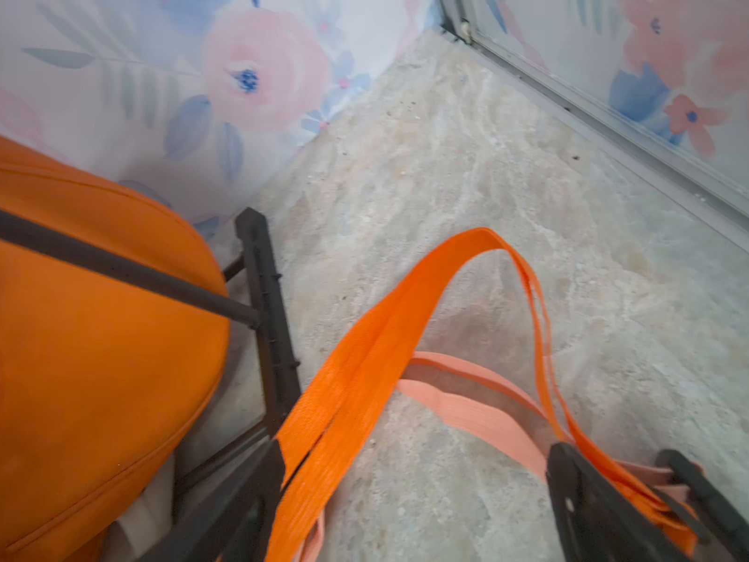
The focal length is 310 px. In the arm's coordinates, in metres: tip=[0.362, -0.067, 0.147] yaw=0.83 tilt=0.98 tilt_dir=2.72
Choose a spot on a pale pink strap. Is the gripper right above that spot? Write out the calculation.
Pale pink strap: at (472, 413)
Where the gripper would land: (506, 451)
Gap right in the picture ≈ -0.017 m
Gap up in the picture ≈ 0.021 m
Picture right, in the arm's axes = (cos(yaw), sin(yaw)) = (cos(0.83), sin(0.83)) = (0.675, 0.738)
Picture up, in the arm's axes = (-sin(yaw), cos(yaw)) = (-0.738, 0.675)
Move = gap right × picture right + gap up × picture up = -0.017 × (0.675, 0.738) + 0.021 × (-0.738, 0.675) = (-0.027, 0.002) m
Goal = tip + move = (0.362, -0.067) + (-0.027, 0.002) = (0.335, -0.065) m
Distance to move = √((-0.027)² + 0.002²) = 0.027 m
Lined up (within 0.02 m)? 0.027 ≥ 0.02, so no
